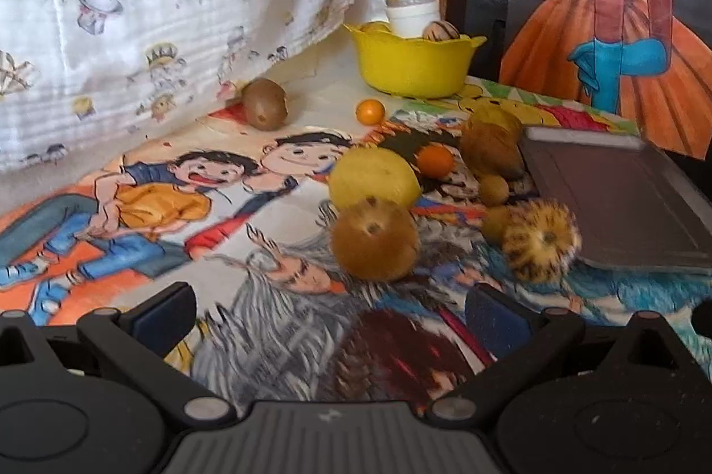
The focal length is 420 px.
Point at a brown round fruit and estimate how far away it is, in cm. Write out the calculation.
Position in the image: (376, 237)
Opposite edges: (332, 230), (419, 250)
Span in the image = sqrt((419 - 332)^2 + (250 - 230)^2) = 89 px
True span ≈ 4.9 cm
Distance from the camera = focal length * true span / span in the image = 420 * 4.9 / 89 = 23.1 cm
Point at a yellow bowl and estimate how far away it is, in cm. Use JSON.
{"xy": [404, 67], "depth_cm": 57.3}
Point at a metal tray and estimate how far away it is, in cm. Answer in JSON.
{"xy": [641, 214], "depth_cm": 31.8}
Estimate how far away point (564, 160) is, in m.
0.426
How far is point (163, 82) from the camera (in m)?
0.324
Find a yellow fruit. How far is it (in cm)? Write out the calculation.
Position in the image: (363, 172)
Opposite edges: (328, 179), (415, 176)
Span in the image = sqrt((415 - 328)^2 + (179 - 176)^2) = 87 px
True span ≈ 5.9 cm
Distance from the camera = focal length * true span / span in the image = 420 * 5.9 / 87 = 28.5 cm
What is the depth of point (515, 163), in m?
0.348
